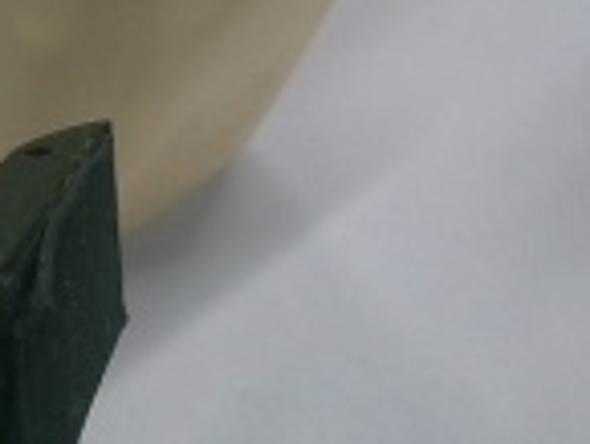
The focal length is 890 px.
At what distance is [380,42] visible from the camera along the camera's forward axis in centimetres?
29.9

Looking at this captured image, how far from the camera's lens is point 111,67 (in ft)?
0.481

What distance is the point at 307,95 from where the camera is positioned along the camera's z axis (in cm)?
27.2

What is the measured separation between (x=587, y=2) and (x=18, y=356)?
34.2 centimetres

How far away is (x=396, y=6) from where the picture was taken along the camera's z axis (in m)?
0.315

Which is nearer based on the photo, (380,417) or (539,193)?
(380,417)

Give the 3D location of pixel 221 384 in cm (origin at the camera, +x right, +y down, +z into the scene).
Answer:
(-1.7, 3.8, 20.8)

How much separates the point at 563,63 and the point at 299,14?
0.186 metres

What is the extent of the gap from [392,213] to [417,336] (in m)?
0.039

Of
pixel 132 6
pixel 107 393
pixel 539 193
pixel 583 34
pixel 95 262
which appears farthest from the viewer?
pixel 583 34

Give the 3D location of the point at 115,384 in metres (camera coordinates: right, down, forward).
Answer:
(-0.040, 0.036, 0.198)

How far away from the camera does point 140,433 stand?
19.5 centimetres

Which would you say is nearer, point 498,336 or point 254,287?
point 254,287

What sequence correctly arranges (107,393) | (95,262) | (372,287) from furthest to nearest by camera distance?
(372,287) → (107,393) → (95,262)

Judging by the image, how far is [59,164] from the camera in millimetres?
93

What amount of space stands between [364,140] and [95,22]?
142 mm

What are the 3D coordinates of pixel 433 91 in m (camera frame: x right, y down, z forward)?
(0.047, -0.044, 0.296)

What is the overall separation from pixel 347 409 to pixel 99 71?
0.359 feet

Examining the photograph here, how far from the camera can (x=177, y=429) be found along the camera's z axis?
199 mm

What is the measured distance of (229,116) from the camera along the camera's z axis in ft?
0.649

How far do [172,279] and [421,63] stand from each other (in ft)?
0.428

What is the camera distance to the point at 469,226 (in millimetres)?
267
